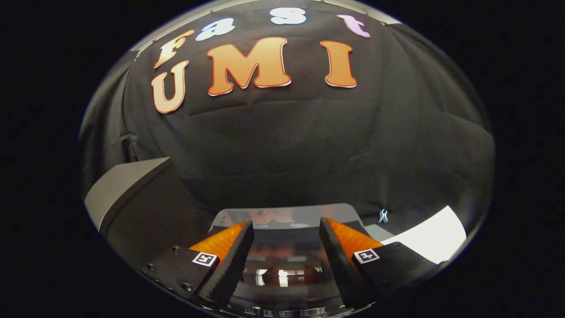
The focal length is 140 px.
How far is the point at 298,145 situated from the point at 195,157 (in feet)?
1.880

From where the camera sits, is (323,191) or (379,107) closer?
(379,107)

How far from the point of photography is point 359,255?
0.200 feet

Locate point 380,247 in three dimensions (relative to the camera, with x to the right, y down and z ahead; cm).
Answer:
(6.7, 7.0, 6.4)

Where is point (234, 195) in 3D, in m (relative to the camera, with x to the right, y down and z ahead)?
(-0.326, 0.246, 0.818)

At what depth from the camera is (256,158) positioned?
0.708 metres

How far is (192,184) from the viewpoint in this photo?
2.531 feet

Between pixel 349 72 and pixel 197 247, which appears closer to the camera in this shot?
pixel 197 247

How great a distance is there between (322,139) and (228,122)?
0.467m

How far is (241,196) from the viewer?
821mm

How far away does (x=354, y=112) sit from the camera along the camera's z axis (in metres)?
0.625

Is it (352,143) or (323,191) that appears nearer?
(352,143)

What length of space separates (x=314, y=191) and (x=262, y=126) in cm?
51.9

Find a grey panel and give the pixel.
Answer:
(126,189)

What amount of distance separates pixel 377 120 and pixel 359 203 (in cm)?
70.9

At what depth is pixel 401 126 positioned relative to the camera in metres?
0.658

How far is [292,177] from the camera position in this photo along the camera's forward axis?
77.6 cm

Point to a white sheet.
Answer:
(435, 240)

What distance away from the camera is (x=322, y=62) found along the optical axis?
49.4 cm
